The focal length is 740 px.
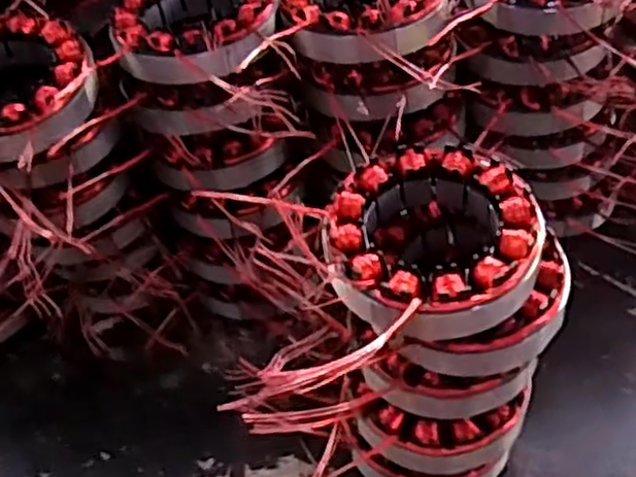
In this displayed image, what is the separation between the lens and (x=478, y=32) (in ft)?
1.266

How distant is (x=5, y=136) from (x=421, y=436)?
23.6cm

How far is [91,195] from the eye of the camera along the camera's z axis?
0.396 metres

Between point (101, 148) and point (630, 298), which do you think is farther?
point (630, 298)

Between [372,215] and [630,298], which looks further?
[630,298]

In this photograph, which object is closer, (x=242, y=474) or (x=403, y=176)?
(x=403, y=176)

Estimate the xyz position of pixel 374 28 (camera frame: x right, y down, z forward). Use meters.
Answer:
(0.027, -0.100, 0.345)

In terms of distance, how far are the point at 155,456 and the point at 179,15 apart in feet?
0.802

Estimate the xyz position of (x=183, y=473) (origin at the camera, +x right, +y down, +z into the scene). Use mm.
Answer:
(-72, 125, 411)

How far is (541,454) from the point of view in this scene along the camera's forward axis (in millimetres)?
399

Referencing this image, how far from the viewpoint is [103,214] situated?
0.408 m

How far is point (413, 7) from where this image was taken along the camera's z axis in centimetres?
35.4

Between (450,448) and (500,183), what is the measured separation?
123 millimetres

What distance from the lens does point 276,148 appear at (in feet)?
1.351

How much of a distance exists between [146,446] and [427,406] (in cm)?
16.7

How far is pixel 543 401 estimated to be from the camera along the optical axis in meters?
0.419

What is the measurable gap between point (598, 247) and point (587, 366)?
0.280 feet

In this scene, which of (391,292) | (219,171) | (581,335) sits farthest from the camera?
(581,335)

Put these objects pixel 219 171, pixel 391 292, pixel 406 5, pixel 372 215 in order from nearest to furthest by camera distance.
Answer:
pixel 391 292 → pixel 372 215 → pixel 406 5 → pixel 219 171

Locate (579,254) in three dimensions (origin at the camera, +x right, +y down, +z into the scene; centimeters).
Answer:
(16.6, 1.0, 47.6)

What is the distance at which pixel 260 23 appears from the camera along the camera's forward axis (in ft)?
1.186

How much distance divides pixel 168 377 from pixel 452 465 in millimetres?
178

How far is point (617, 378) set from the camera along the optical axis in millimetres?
423
